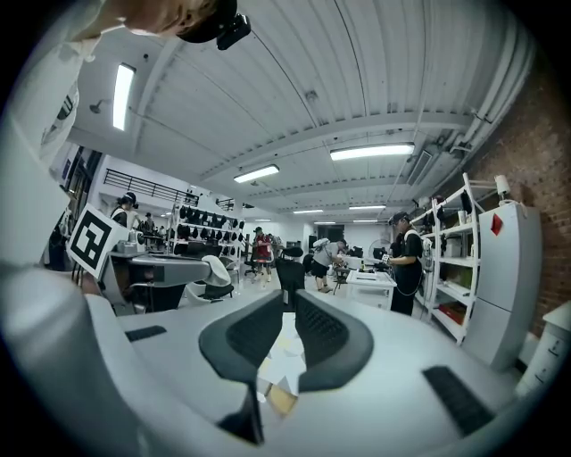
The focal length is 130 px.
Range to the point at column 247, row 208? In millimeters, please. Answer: 5330 mm
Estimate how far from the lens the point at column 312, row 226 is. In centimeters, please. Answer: 508.0 cm
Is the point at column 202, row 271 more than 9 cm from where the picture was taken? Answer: yes
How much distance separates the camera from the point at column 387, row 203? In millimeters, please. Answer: 4106 mm
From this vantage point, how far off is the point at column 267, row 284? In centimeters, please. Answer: 358.8 cm
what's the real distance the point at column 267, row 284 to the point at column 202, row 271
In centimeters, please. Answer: 383.6 cm
